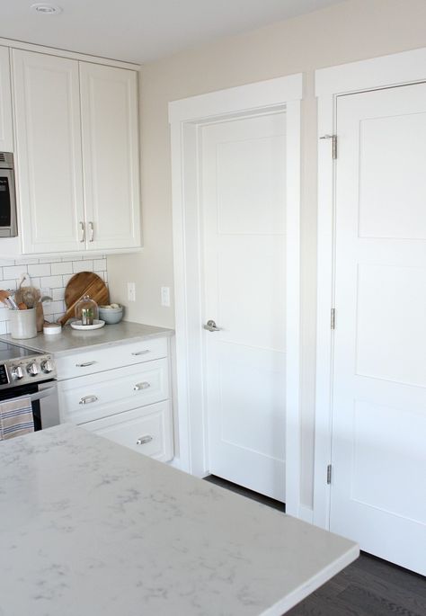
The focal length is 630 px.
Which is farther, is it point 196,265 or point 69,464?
point 196,265

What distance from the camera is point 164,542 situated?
1.27 meters

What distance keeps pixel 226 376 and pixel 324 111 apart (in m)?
1.54

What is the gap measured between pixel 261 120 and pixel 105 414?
1.73m

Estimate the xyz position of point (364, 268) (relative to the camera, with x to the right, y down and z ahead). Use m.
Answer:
(0.65, -0.17, 2.71)

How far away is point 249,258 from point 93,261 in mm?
1124

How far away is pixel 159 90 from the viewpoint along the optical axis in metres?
3.49

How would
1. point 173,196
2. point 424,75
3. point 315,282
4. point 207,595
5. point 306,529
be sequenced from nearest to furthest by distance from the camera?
point 207,595 < point 306,529 < point 424,75 < point 315,282 < point 173,196

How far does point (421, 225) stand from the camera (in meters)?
2.52

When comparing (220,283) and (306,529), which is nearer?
(306,529)

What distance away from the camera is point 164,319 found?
365 cm

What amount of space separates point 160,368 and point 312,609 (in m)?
1.55

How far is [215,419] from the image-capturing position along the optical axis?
3646 mm

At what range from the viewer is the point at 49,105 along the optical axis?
3232 mm

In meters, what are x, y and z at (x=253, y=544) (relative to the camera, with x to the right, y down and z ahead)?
(0.08, 0.48, 1.26)

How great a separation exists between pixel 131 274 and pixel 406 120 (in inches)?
75.0

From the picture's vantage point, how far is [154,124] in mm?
3549

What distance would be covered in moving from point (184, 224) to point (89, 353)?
0.87m

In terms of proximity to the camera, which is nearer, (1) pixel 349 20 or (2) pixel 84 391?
(1) pixel 349 20

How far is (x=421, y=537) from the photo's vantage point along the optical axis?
2.68 metres

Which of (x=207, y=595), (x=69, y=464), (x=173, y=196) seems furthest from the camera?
(x=173, y=196)

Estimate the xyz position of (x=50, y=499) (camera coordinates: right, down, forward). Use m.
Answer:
(-0.38, 0.45, 1.46)

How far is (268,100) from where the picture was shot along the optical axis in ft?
9.66
